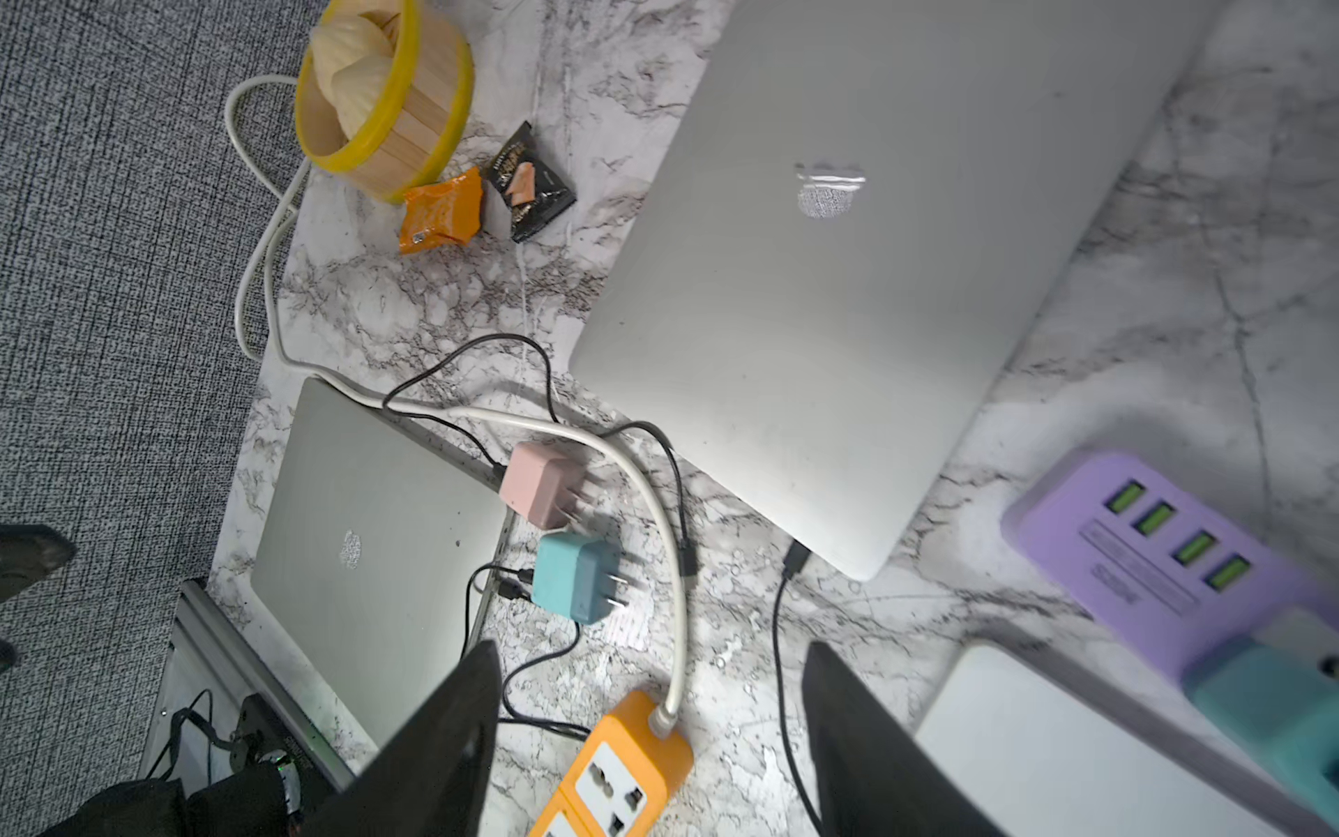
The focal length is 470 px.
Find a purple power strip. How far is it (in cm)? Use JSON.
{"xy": [1174, 608], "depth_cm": 16.0}
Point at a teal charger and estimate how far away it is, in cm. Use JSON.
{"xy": [574, 562], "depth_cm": 27.7}
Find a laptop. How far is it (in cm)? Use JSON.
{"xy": [811, 344], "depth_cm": 24.3}
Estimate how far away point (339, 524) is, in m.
0.413
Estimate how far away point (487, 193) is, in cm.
38.8
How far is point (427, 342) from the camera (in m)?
0.404
